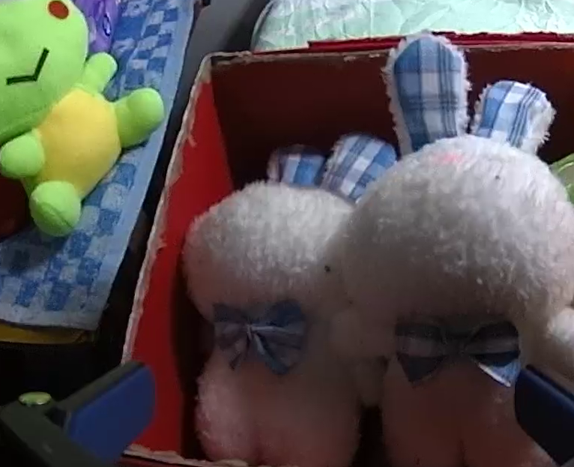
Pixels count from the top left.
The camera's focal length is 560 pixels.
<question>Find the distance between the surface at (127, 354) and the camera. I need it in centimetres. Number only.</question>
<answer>17.8</answer>
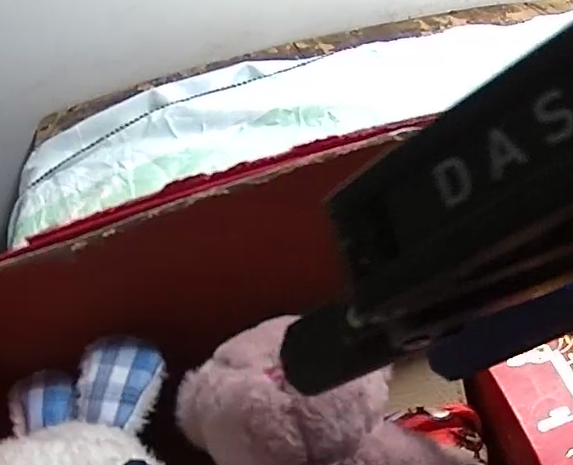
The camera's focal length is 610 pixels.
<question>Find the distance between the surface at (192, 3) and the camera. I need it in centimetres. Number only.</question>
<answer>55.7</answer>
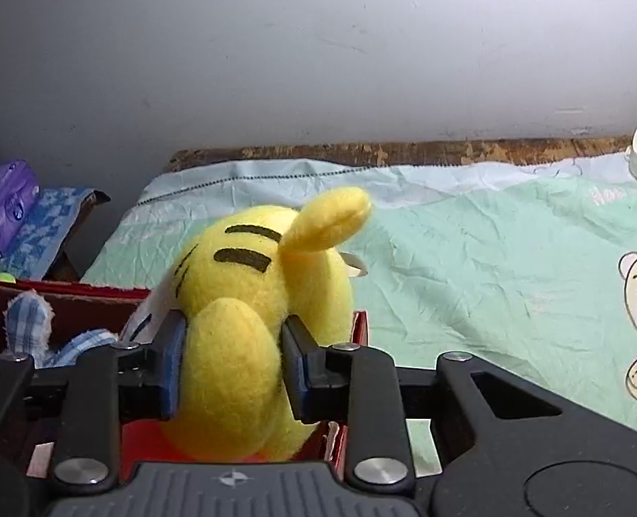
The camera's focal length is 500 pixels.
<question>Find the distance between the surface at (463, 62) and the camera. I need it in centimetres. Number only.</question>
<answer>55.4</answer>
